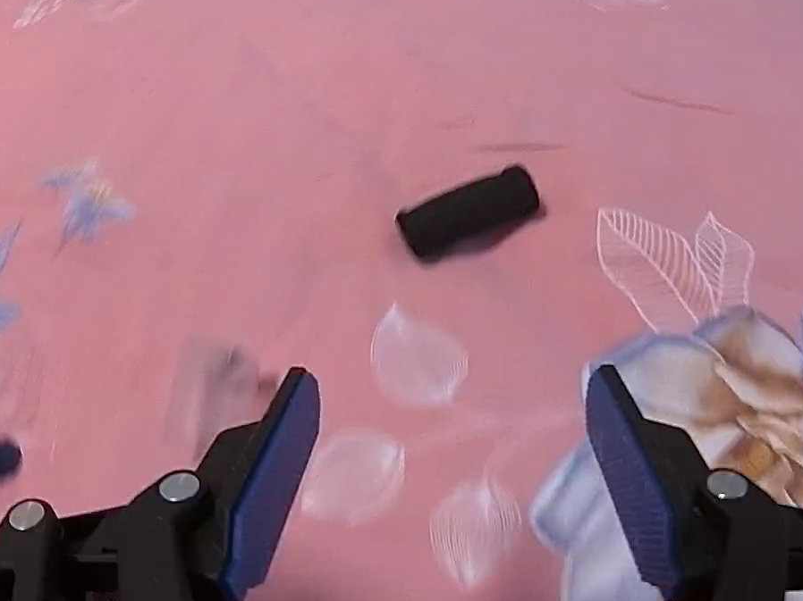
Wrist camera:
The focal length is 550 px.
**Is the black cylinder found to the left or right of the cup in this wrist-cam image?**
right

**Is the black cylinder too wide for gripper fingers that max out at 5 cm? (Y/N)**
N

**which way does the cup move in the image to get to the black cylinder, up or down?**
up

